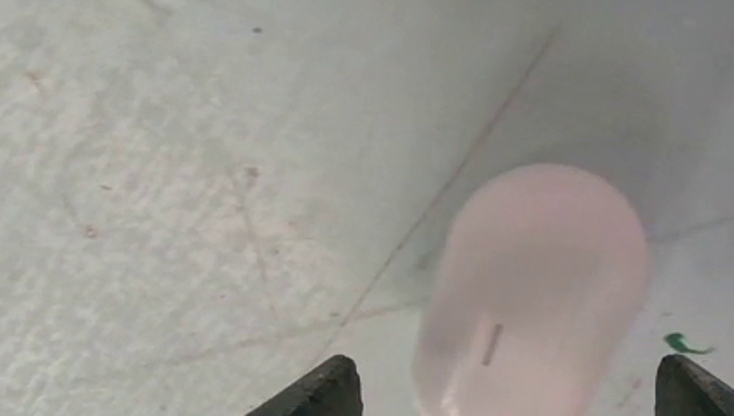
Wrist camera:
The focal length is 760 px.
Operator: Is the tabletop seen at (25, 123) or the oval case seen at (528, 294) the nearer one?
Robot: The oval case is the nearer one.
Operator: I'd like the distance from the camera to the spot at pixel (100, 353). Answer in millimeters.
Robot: I'd say 181mm.
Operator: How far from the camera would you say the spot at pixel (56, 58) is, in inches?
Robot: I'd estimate 6.0in.
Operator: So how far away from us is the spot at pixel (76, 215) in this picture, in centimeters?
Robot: Roughly 16.7cm.
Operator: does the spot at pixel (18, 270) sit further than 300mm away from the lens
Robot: No.
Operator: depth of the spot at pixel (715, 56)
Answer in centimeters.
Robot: That's 13.7cm.
